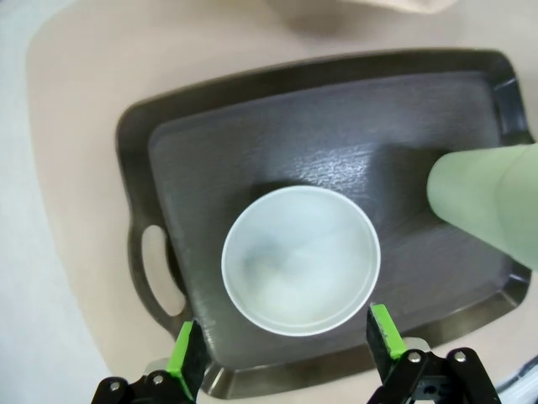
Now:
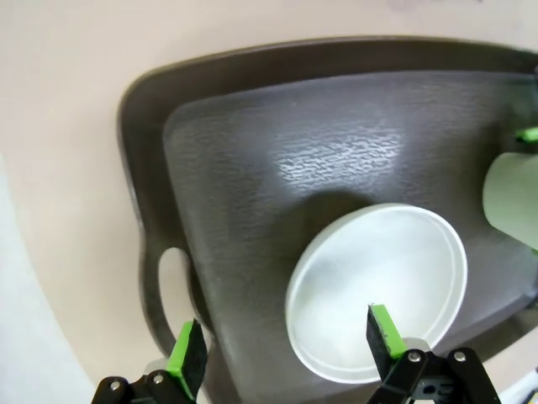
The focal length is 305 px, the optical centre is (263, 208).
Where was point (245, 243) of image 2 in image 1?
[207, 222]
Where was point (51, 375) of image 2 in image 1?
[65, 337]
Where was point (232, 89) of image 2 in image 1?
[192, 111]
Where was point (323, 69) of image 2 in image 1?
[258, 89]
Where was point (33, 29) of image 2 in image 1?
[54, 72]
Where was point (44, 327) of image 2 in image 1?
[62, 294]
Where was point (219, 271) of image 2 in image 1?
[189, 244]
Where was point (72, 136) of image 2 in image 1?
[86, 149]
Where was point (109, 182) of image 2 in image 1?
[112, 180]
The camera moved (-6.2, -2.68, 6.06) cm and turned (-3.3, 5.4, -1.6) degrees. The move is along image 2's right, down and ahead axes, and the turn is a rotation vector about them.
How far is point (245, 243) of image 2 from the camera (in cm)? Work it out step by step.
Match in image 1: (207, 222)
Lens distortion: small
With the camera's turn undone = (207, 222) rotated by (3.3, -5.4, 1.6) degrees = (177, 203)
Parallax in x = 177 - 245 = -68 px
Pixels from centre = 177 - 263 = -86 px
Depth = (focal length * move right - pixels from centre * move ahead) / parallax = (305 * (-6.2) - (-86) * 6.06) / (-68) = (-1891 - (-521.16)) / (-68) = -1369.84 / (-68) = 20.1 cm
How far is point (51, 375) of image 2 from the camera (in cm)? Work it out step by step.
Match in image 1: (65, 337)
Lens distortion: too large to triangulate
Depth by eye ~ 20.0 cm
